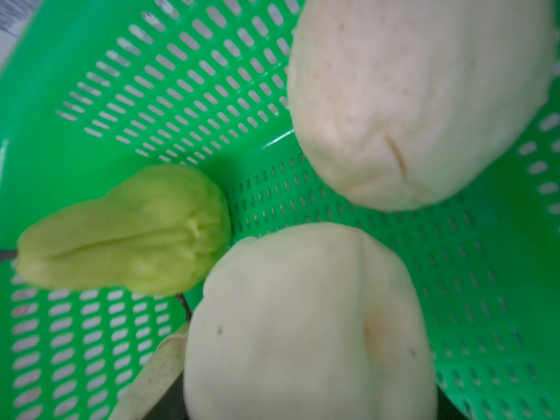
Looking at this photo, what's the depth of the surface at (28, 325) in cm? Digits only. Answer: 12.6
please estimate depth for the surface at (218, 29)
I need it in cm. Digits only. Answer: 9.2
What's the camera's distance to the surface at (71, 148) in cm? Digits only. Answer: 12.9
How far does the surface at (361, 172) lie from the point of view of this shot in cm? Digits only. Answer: 6.4
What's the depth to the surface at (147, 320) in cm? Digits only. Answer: 16.0
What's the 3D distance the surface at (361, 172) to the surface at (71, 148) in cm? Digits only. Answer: 14.7
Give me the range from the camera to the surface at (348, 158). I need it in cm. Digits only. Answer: 6.3
